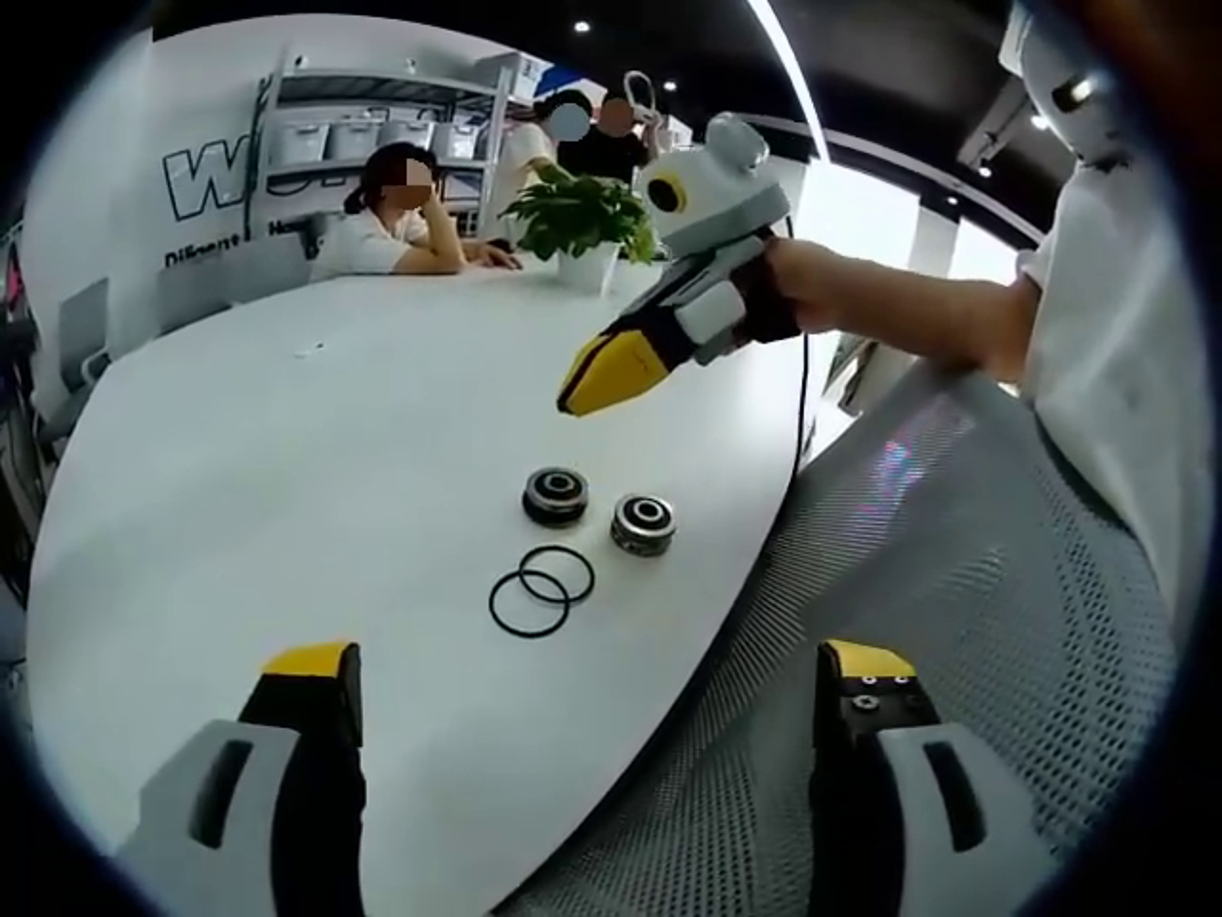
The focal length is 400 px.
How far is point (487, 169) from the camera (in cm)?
200.5
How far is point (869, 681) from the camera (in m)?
0.073
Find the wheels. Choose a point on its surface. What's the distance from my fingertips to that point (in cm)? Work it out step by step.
Where the fingertips would meet: pixel (614, 654), depth: about 11.6 cm
Wheels: pixel (554, 497), depth: about 25.6 cm
Ahead = object depth - fingertip depth = 25.6 - 11.6 = 14.0 cm
Right of the fingertips: about -3.4 cm
Down from the fingertips: about -3.8 cm
Distance = sqrt(ahead^2 + right^2 + down^2) = sqrt(14.0^2 + (-3.4)^2 + (-3.8)^2) = 14.9 cm
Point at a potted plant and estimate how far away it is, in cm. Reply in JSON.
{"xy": [581, 211], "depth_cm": 77.6}
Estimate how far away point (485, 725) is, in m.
0.147
